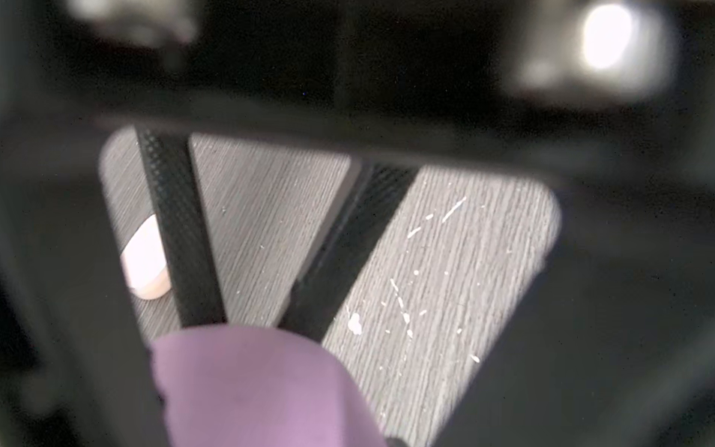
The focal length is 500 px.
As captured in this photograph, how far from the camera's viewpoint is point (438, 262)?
316 millimetres

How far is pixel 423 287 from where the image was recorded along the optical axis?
1.013 ft

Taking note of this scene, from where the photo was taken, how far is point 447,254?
0.318 m

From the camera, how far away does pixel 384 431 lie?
271mm

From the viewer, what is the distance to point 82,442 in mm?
41

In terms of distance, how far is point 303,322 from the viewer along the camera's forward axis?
0.352 ft
